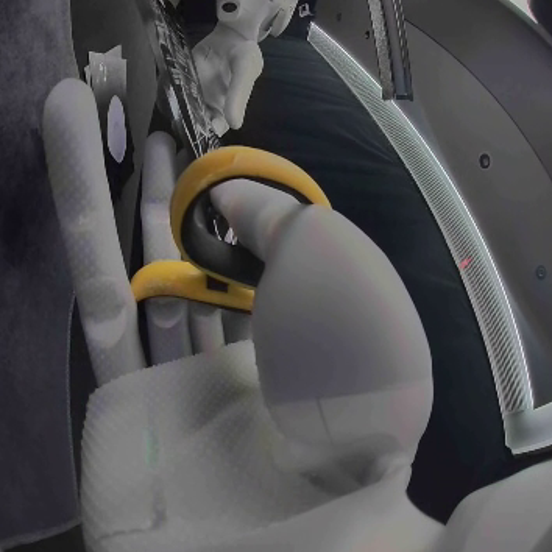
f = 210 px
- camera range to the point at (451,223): 111.5 cm
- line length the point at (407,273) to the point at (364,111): 119.7 cm
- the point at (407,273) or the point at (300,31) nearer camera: the point at (407,273)
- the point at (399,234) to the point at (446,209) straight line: 45.5 cm
